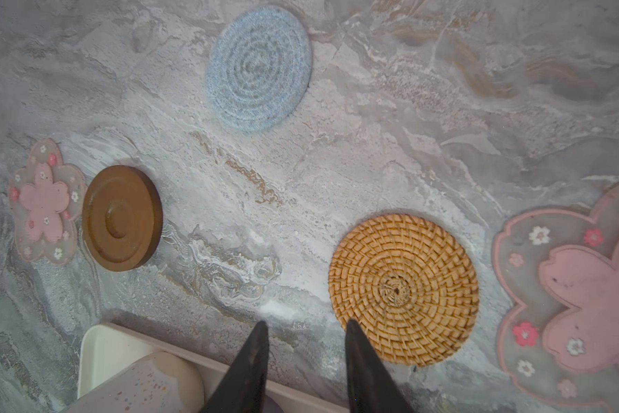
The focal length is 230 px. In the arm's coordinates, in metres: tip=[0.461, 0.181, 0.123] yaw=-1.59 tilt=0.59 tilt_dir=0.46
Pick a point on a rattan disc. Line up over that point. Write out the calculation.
Rattan disc: at (403, 289)
Spot straight below the gripper: (338, 273)
Offset right in the image ~ 0.049 m
Offset up in the image ~ -0.008 m
Image right, in the arm's axes = (cos(yaw), sin(yaw)) = (cos(-1.59), sin(-1.59)) = (-0.019, -1.000)
Image up, in the arm's axes = (-sin(yaw), cos(yaw)) = (1.000, -0.019)
Move = offset right * image right + offset up * image up = 0.049 * (-0.019, -1.000) + (-0.008) * (1.000, -0.019) = (-0.009, -0.049) m
Target = tip + move = (0.461, 0.181) + (-0.009, -0.049) = (0.452, 0.132) m
Distance to move = sqrt((-0.009)**2 + (-0.049)**2) = 0.050 m
Already lined up (within 0.02 m)? 0.050 >= 0.02, so no
